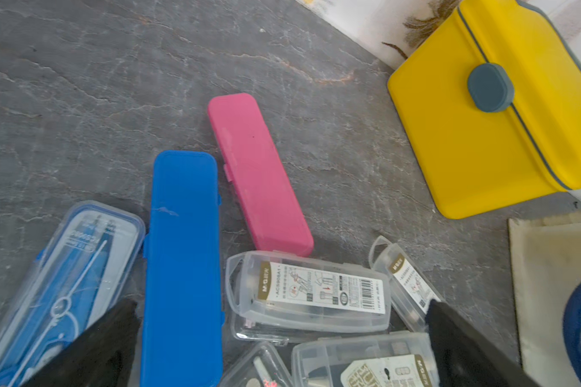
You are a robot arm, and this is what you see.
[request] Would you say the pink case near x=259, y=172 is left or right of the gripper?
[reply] I'm going with left.
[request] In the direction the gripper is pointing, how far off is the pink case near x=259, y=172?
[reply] Around 15.6 centimetres forward.
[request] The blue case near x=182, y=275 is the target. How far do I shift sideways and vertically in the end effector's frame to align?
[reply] The gripper should go 6.8 centimetres to the left and 7.0 centimetres down.
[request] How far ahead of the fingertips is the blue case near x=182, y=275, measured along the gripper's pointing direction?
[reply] 7.6 centimetres.
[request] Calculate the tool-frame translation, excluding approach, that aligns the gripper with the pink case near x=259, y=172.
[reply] The alignment correction needed for the pink case near x=259, y=172 in the gripper's own frame is 2.0 centimetres to the left and 4.2 centimetres down.
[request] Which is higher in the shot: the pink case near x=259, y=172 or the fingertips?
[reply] The pink case near x=259, y=172 is higher in the shot.
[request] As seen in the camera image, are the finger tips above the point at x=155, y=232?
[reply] No.
